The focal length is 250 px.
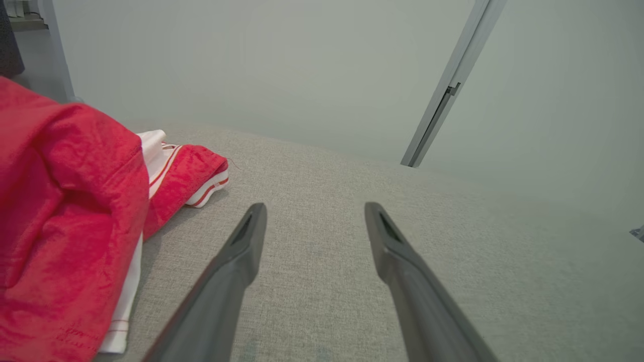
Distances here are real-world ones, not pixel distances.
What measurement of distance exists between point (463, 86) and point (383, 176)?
1.546ft

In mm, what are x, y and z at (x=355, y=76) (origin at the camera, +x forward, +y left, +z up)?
(636, -88, 306)

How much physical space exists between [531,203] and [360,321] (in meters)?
0.50

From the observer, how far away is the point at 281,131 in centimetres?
71.6

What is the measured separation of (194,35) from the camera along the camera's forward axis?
0.58 m

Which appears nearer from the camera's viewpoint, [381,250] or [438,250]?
[381,250]

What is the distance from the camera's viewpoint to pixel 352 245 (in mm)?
246

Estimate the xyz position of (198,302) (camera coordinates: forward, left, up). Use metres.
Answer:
(0.065, 0.033, -0.029)

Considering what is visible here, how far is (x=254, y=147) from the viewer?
1.247ft

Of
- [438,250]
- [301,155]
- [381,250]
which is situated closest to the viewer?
[381,250]

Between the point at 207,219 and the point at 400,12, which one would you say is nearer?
the point at 207,219

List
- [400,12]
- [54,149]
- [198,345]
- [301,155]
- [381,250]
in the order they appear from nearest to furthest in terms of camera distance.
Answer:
1. [198,345]
2. [381,250]
3. [54,149]
4. [301,155]
5. [400,12]

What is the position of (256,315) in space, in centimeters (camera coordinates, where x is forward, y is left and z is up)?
(17.4, 4.6, -8.8)

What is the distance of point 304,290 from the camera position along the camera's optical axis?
19.7 centimetres

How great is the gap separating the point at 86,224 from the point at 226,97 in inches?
23.49

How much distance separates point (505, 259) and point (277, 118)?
0.61 meters

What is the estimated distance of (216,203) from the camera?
254mm

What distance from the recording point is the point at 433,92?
25.98 inches

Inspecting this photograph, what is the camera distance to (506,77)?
2.096 feet

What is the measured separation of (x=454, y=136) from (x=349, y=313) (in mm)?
717

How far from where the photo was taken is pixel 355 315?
189 millimetres

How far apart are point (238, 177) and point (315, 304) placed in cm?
18.2

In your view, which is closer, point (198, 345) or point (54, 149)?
point (198, 345)
